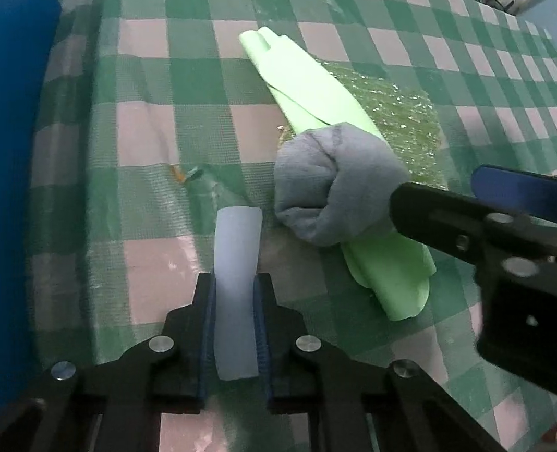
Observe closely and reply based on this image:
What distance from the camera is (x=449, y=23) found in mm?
235

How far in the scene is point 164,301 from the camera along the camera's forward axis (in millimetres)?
125

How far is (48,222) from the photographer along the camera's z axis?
0.12m

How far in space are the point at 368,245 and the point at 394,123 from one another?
80mm

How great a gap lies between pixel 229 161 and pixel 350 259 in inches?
3.08

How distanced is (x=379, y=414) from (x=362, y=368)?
0.01 meters

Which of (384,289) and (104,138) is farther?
(384,289)

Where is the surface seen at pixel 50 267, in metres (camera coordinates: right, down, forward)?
(-0.102, 0.021, 0.118)

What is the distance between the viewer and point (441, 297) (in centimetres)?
17.0

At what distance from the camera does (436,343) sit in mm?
160

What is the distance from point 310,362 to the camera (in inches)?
3.07

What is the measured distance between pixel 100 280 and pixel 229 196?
0.07 m

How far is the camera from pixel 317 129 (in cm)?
13.6

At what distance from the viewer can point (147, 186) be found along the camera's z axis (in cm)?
13.5

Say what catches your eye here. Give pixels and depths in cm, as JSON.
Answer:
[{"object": "checked tabletop", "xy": [155, 99], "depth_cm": 14.7}]

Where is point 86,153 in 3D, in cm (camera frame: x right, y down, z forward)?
(-9.1, -3.4, 13.0)

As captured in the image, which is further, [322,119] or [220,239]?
[322,119]

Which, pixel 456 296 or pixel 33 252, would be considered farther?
pixel 456 296
